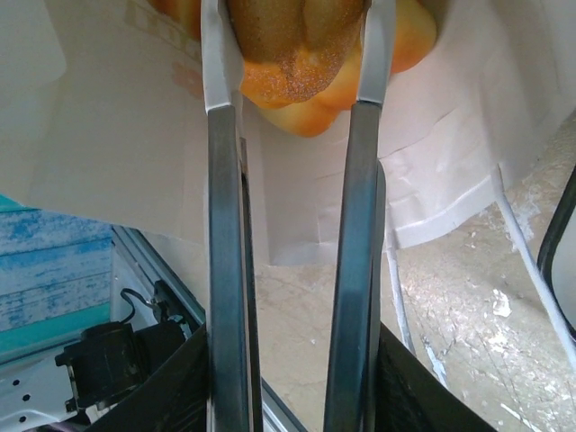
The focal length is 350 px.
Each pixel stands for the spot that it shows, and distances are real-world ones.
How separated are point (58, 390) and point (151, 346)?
101 mm

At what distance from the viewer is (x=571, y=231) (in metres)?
0.152

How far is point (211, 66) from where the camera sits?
0.090m

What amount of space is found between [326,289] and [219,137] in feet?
0.735

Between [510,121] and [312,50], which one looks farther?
[510,121]

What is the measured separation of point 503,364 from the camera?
195 mm

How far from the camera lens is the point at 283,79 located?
0.127 metres

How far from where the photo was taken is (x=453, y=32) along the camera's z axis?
183 millimetres

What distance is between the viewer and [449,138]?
0.650 feet

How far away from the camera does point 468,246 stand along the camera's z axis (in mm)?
202

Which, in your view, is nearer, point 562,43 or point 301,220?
point 562,43

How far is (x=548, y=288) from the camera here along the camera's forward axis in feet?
0.528

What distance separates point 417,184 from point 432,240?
1.41 inches

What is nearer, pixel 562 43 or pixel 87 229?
pixel 562 43

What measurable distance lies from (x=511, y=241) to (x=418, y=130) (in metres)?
0.080

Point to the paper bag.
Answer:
(118, 134)

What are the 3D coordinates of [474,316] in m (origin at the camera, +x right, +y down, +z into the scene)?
(0.109, 0.060, 0.204)

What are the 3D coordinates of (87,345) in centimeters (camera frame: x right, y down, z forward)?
(-21.7, 14.2, 37.9)
